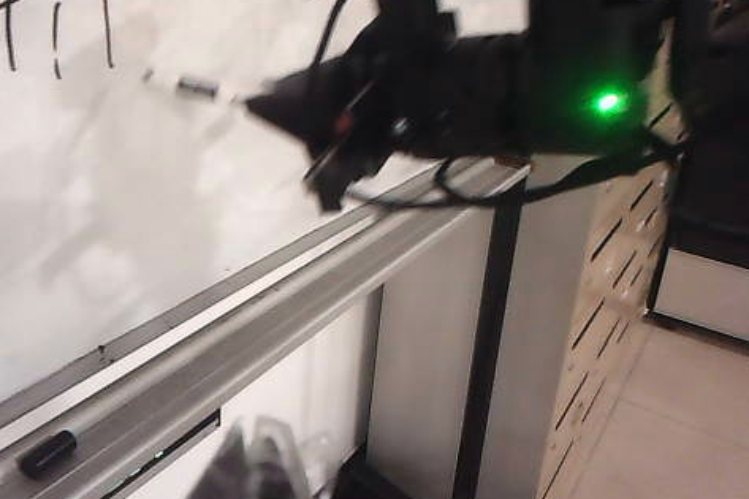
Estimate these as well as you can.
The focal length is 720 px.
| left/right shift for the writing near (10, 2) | 15.2 cm left. |
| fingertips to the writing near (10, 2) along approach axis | 30.3 cm. |
